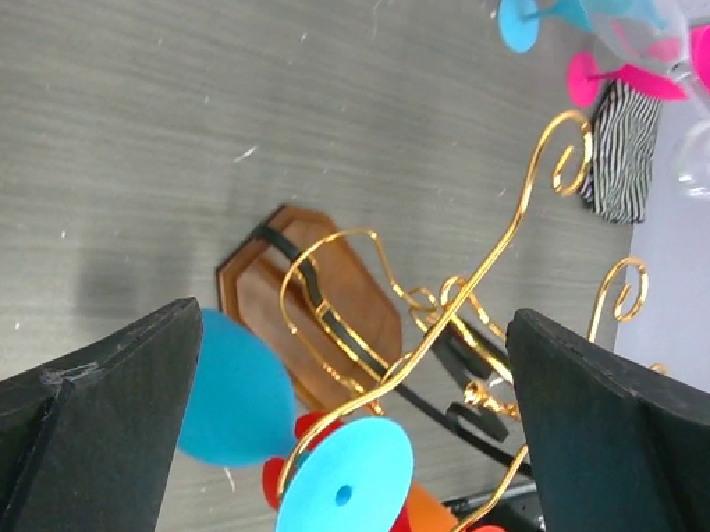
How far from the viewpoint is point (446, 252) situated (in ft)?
2.08

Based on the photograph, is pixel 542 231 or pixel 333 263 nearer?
pixel 333 263

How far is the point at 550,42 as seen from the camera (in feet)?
2.26

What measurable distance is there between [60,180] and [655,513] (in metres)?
0.43

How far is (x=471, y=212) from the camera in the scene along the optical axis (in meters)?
0.65

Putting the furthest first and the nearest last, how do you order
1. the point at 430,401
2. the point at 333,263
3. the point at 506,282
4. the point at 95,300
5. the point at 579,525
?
1. the point at 506,282
2. the point at 430,401
3. the point at 333,263
4. the point at 95,300
5. the point at 579,525

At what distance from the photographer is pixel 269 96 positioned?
19.06 inches

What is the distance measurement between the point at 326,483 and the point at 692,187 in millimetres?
252

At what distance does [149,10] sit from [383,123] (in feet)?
0.80

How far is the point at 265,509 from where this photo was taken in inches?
21.35

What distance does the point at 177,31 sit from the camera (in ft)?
1.42

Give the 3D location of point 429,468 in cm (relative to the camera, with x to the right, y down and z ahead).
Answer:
(9.1, 24.6, 66.7)

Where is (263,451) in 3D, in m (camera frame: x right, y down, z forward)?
(-0.048, 0.098, 0.291)

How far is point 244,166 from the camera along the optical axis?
48.0cm

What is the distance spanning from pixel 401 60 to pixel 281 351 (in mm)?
320

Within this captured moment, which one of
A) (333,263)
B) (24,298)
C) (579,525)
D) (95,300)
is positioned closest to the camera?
(579,525)

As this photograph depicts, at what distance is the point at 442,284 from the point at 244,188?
0.27m

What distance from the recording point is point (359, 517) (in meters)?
0.25

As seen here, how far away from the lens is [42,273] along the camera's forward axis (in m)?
0.40

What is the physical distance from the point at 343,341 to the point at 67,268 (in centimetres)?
25.0

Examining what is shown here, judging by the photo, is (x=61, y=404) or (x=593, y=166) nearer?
(x=61, y=404)

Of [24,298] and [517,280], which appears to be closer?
[24,298]

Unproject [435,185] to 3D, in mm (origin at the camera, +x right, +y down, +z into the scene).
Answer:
(90, -90, 611)
